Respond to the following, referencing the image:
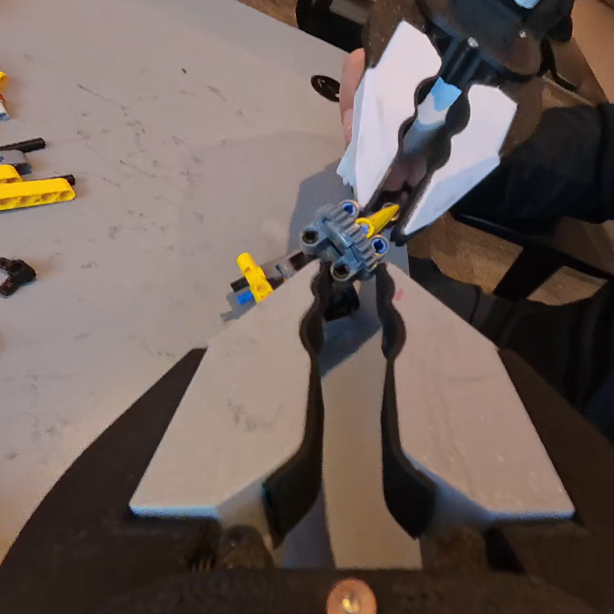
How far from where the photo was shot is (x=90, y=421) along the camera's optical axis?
181 mm

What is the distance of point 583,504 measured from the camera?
0.060 metres

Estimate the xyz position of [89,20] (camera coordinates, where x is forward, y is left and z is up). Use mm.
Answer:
(305, 141, 191)

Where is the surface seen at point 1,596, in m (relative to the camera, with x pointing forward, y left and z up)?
(0.059, 0.038, -0.036)

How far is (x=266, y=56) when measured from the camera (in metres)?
0.360

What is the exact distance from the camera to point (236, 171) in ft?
0.917

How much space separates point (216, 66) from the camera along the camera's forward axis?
329mm

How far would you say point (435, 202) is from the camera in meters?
0.161

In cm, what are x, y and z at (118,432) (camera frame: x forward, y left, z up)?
(8.0, 3.2, -2.2)

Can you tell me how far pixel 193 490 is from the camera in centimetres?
6.9

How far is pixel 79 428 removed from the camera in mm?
178

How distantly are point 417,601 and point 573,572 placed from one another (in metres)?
0.022

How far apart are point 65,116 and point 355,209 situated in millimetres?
196

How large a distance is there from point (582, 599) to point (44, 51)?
349 mm

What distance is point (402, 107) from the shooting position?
16.7 centimetres
